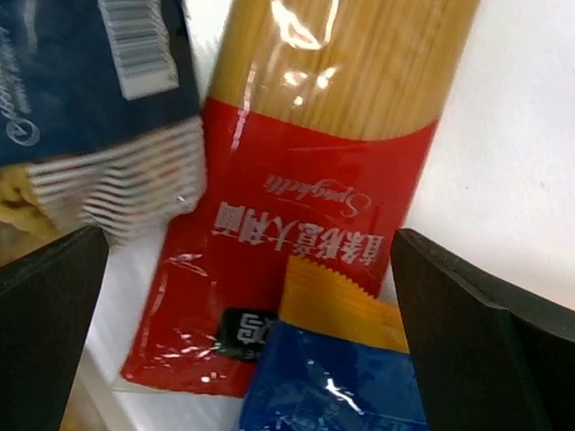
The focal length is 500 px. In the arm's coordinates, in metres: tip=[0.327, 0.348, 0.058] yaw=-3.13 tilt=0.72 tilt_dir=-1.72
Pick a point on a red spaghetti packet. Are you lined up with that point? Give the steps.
Red spaghetti packet: pixel (313, 195)
Spot straight below the gripper: (242, 227)
Gap right in the image ≈ 0.023 m
Gap up in the image ≈ 0.011 m
Image right, in the arm's axes = (cos(yaw), sin(yaw)) = (cos(-3.13), sin(-3.13)) = (-1.000, -0.012)
Image up, in the arm's axes = (-sin(yaw), cos(yaw)) = (0.012, -1.000)
Move = gap right × image right + gap up × image up = 0.023 × (-1.000, -0.012) + 0.011 × (0.012, -1.000) = (-0.023, -0.011) m
Goal = tip + move = (0.327, 0.348) + (-0.023, -0.011) = (0.304, 0.337) m
Length of the move = √((-0.023)² + (-0.011)²) = 0.025 m
Lined up (within 0.02 m)? 0.025 ≥ 0.02, so no
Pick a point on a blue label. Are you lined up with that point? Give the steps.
Blue label: pixel (17, 31)
Spot straight below the gripper: (242, 227)
Gap right in the image ≈ -0.054 m
Gap up in the image ≈ 0.058 m
Image right, in the arm's axes = (cos(yaw), sin(yaw)) = (cos(-3.13), sin(-3.13)) = (-1.000, -0.012)
Image up, in the arm's axes = (-sin(yaw), cos(yaw)) = (0.012, -1.000)
Move = gap right × image right + gap up × image up = -0.054 × (-1.000, -0.012) + 0.058 × (0.012, -1.000) = (0.055, -0.057) m
Goal = tip + move = (0.327, 0.348) + (0.055, -0.057) = (0.382, 0.291) m
Length of the move = √(0.055² + (-0.057)²) = 0.079 m
Lined up (within 0.02 m)? 0.079 ≥ 0.02, so no
